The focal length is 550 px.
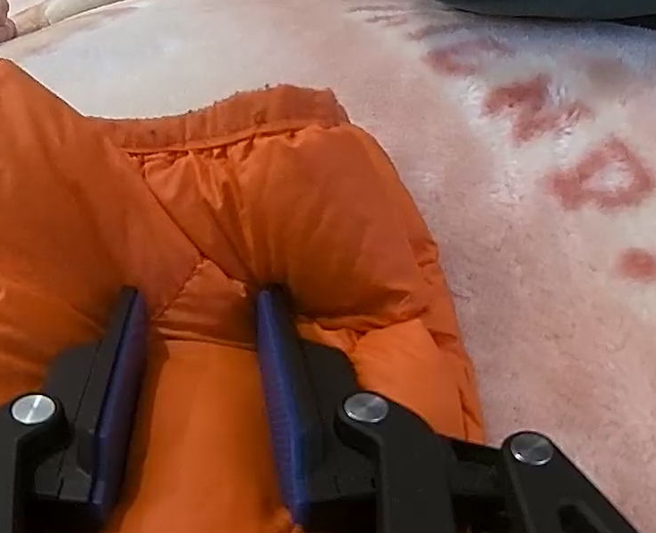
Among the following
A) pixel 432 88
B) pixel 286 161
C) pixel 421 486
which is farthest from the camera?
pixel 432 88

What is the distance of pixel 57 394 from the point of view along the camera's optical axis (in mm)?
81

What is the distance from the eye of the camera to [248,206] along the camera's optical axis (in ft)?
0.356

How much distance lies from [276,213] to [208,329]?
27mm

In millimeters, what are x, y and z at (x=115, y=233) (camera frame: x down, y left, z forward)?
(-6, 45, 112)

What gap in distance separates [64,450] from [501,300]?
9.1 centimetres

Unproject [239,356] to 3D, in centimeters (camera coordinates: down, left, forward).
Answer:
(1.8, 1.7, 10.8)

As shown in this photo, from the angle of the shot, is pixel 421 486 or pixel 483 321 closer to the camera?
pixel 421 486

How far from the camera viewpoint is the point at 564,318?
11.2cm

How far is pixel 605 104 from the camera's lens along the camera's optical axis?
0.148 m

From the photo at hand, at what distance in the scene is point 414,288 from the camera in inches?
4.37

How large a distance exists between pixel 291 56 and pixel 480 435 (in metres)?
0.159

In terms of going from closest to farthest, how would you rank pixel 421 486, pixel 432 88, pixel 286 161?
pixel 421 486 → pixel 286 161 → pixel 432 88

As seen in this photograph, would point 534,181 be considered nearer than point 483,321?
No

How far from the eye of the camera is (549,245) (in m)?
0.124

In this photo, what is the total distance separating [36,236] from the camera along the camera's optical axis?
10.5 cm

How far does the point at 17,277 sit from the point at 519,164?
4.96 inches

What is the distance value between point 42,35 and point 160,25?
90 millimetres

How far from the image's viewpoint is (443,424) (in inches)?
3.72

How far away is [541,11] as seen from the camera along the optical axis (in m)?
0.171

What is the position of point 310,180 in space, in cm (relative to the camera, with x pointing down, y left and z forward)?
(-1.7, 0.3, 10.6)

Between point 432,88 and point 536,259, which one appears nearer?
point 536,259

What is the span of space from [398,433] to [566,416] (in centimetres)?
4.2
